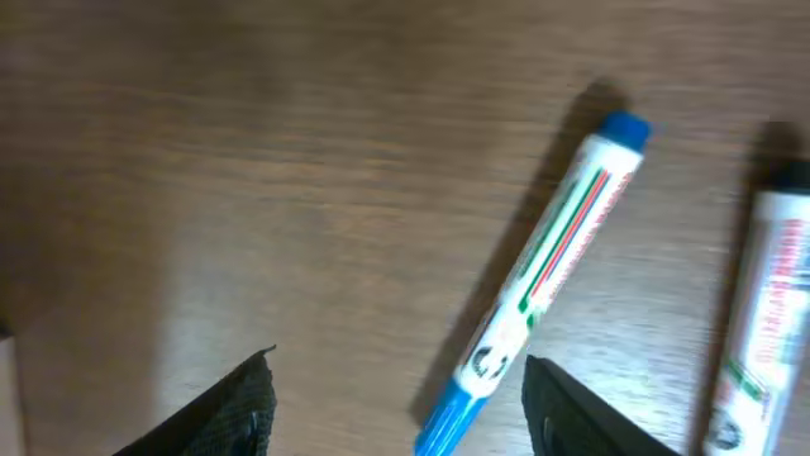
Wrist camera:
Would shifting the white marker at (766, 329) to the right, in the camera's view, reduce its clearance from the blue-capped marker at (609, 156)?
No.

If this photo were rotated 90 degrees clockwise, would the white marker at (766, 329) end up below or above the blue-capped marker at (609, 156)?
Below.

